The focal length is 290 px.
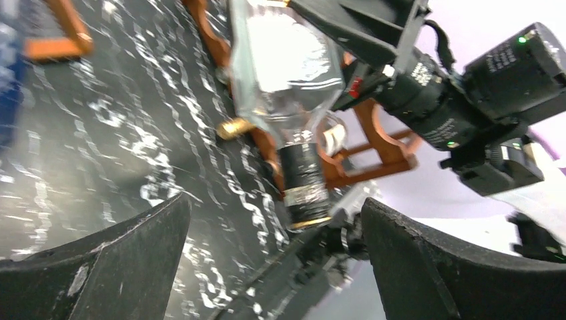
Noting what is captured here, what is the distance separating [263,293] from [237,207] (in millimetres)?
154

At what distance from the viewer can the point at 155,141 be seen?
43.1 cm

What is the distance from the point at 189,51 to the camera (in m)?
0.518

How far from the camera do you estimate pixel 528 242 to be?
16.21 inches

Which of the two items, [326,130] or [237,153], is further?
[326,130]

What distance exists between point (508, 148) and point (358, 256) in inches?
14.61

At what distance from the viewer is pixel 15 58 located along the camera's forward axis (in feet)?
0.608

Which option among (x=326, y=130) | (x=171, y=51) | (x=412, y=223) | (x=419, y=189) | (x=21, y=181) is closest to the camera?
(x=412, y=223)

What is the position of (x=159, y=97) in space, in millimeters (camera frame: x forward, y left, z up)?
(455, 188, 104)

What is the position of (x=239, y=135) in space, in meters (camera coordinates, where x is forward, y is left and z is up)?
(0.548, 0.072, 0.052)

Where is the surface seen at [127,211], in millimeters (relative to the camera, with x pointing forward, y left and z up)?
(381, 200, -64)

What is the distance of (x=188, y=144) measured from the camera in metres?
0.469

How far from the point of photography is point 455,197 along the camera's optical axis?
728 millimetres

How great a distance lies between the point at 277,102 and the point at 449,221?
0.440m

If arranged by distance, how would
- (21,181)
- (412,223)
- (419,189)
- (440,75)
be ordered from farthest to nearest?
(419,189) > (21,181) > (440,75) > (412,223)

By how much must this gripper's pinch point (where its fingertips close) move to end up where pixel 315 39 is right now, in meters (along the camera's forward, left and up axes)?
(0.042, -0.027, 0.100)

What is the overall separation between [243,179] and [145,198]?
177 mm

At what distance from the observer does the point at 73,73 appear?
379 mm

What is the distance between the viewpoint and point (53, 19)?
37.6 centimetres

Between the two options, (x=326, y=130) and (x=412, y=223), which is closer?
(x=412, y=223)

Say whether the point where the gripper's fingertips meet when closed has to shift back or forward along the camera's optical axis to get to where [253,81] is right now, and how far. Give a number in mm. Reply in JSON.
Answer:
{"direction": "forward", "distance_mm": 35}

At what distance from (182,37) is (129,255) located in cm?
51.7

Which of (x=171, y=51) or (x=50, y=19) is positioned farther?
(x=171, y=51)

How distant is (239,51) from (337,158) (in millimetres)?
526

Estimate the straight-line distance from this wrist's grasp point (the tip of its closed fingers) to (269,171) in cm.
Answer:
42.7

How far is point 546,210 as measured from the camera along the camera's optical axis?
0.321 meters

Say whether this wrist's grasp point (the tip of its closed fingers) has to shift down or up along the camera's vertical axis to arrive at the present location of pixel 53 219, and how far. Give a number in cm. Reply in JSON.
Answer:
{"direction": "down", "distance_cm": 4.7}
